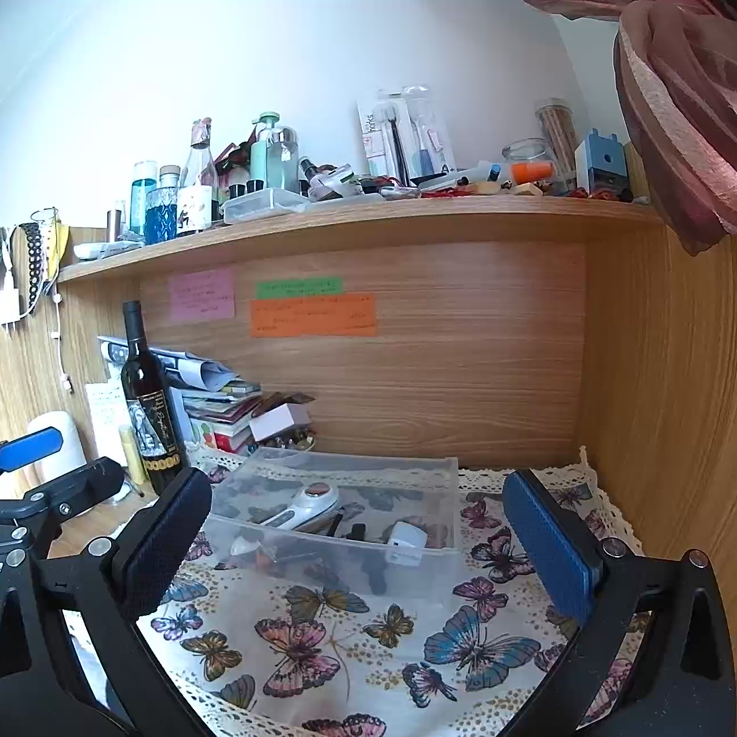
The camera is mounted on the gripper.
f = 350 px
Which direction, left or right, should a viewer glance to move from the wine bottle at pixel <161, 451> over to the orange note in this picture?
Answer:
Right.
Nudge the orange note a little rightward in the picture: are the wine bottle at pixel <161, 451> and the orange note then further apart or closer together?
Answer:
Further apart.
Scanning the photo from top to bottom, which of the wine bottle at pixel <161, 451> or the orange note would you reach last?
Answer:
The wine bottle.
